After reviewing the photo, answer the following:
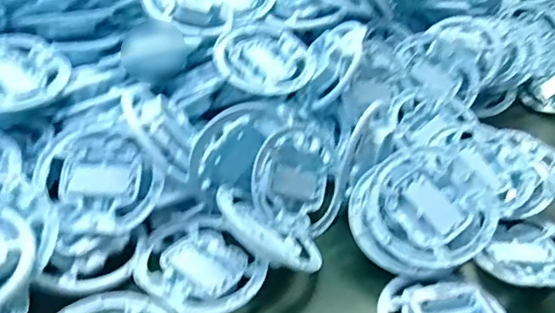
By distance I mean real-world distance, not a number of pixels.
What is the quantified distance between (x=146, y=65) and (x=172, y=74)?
0.094 feet

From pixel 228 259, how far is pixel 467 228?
0.209m

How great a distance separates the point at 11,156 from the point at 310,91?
0.298m

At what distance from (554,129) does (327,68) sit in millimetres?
403

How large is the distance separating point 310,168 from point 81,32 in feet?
1.021

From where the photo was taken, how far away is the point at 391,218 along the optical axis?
0.448 meters

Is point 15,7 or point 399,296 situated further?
point 15,7

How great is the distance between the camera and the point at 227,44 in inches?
21.71

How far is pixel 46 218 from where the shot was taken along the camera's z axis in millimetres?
395

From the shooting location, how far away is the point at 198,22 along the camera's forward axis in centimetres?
56.6

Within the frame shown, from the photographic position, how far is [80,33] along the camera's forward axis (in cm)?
58.4

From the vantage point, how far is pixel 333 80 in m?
0.539

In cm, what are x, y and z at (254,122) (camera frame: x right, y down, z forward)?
(-2.1, -3.1, 46.6)

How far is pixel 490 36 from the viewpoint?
645mm

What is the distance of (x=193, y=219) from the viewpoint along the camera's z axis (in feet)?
1.518

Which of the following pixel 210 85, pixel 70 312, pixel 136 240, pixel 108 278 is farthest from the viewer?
pixel 210 85

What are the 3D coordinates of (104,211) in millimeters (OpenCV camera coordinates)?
(-147, 47, 435)

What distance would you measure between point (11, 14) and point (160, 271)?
1.143ft

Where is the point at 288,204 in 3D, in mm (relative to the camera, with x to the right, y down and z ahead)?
(10, 45, 482)

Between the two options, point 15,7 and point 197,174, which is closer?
point 197,174

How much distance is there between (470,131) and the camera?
561 mm

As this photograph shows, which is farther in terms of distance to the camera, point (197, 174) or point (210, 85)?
point (210, 85)

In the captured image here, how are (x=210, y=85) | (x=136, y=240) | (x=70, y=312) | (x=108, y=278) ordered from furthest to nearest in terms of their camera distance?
(x=210, y=85) → (x=136, y=240) → (x=108, y=278) → (x=70, y=312)
